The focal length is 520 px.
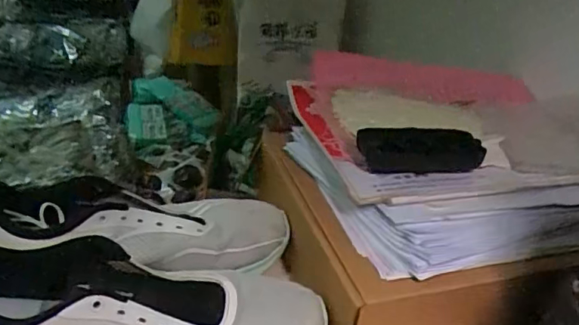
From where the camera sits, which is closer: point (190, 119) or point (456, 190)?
point (456, 190)

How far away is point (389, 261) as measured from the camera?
404 millimetres

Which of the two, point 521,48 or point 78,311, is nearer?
point 78,311

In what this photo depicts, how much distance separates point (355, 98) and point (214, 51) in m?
0.832

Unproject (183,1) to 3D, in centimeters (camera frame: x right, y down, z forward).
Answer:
(-27.2, -41.1, 132.9)

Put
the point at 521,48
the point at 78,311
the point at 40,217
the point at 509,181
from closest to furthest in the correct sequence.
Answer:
1. the point at 78,311
2. the point at 40,217
3. the point at 509,181
4. the point at 521,48

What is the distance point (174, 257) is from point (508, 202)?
29.5 cm

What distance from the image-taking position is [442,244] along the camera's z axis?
41.2cm

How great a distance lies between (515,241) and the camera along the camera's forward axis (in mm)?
434

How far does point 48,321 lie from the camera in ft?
1.061

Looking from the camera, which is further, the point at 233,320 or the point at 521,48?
the point at 521,48

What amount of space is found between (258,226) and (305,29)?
0.642 metres

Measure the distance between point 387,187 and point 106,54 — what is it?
134.1 centimetres

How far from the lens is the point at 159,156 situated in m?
1.302

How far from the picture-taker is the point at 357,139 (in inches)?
19.70

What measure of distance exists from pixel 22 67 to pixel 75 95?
229 mm

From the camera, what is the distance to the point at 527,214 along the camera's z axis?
0.456 meters

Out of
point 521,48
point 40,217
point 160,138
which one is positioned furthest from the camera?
point 160,138

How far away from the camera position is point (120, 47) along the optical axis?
1619 mm

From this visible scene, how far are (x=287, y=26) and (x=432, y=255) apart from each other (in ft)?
2.534

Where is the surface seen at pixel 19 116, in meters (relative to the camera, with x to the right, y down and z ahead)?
(-0.686, -0.116, 1.317)

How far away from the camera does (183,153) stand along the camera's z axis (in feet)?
4.349

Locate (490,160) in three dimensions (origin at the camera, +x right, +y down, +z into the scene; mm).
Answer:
(190, -2, 490)
